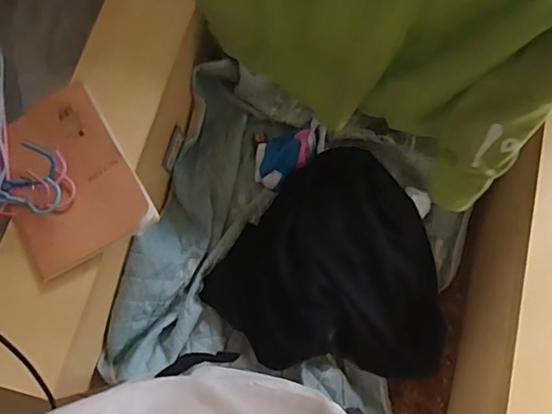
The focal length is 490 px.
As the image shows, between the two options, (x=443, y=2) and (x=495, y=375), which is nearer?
(x=443, y=2)

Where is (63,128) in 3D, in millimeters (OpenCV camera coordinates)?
(-315, -117, 738)

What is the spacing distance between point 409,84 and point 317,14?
0.405ft

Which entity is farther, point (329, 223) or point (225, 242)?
point (225, 242)

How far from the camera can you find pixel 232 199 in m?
0.898

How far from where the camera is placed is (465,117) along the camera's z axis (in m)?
0.473

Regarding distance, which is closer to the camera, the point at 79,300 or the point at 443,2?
the point at 443,2

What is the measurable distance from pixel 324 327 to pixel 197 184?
344 mm

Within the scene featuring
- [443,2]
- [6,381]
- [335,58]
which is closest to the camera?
[443,2]

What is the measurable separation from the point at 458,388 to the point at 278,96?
604 mm

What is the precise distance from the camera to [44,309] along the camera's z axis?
2.258 ft

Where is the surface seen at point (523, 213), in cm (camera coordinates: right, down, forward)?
(37.5, 1.0, 74.2)

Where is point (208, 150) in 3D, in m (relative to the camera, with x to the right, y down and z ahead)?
(-0.125, -0.104, 0.914)

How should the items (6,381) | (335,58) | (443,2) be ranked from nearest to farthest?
(443,2)
(335,58)
(6,381)

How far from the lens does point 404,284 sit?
79.7cm

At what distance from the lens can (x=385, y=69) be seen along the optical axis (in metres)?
0.493

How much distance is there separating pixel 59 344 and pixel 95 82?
0.389 metres

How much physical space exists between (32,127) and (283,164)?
0.410 metres

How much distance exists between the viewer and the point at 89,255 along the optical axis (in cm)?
69.6

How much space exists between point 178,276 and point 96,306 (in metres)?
0.146

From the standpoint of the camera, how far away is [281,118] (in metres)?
0.927

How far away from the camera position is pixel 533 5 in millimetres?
335

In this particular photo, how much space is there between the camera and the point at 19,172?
70.6cm
